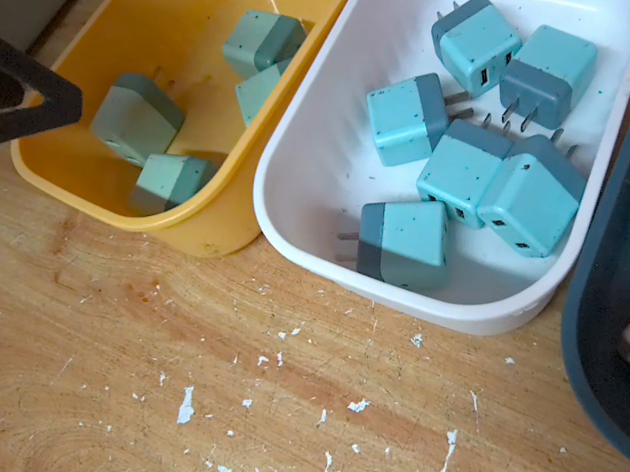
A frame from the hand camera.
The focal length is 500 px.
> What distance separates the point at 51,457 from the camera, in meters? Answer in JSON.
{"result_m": 0.320}
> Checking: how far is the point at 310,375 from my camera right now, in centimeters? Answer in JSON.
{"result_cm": 27.9}
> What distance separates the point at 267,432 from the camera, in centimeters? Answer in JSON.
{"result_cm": 27.4}
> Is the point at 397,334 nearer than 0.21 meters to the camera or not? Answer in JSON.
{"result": false}
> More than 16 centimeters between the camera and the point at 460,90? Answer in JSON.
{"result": true}
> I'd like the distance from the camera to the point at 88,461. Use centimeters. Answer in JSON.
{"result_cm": 30.9}
